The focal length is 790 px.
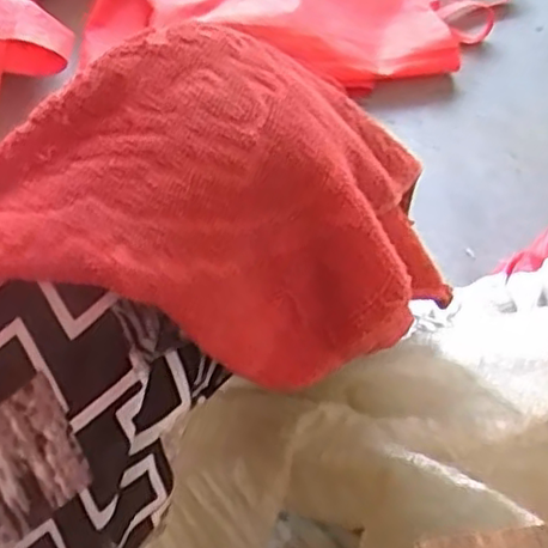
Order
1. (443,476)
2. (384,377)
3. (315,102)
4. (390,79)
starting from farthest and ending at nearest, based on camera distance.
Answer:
(390,79) > (384,377) > (443,476) > (315,102)

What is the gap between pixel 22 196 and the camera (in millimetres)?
338

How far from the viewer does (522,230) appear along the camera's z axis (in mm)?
894

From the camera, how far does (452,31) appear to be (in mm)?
1036

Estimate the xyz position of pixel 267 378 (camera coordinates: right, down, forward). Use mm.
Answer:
(-3, 50, 386)

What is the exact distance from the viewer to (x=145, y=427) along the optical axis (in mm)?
340

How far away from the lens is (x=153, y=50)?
0.339 metres

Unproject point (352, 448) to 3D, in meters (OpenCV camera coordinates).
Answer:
(0.045, 0.100, 0.473)

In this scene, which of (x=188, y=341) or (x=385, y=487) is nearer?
(x=188, y=341)

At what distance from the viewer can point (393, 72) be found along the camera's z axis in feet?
3.314

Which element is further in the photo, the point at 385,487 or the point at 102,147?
the point at 385,487

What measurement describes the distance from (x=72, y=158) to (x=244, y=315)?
10.0 cm

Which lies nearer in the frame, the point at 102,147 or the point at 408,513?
the point at 102,147

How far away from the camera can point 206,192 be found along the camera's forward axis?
1.041ft

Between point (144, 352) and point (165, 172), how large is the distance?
74 mm

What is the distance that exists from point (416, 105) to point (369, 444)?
648 mm

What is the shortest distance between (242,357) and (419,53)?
751mm

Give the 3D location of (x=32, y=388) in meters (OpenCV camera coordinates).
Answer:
(-0.101, 0.048, 0.328)

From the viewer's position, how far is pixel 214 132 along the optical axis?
12.66 inches

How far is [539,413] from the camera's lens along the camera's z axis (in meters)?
0.504

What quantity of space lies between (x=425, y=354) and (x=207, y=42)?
0.258m

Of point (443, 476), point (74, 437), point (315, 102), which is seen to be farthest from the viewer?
point (443, 476)

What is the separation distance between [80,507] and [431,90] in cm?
82.5
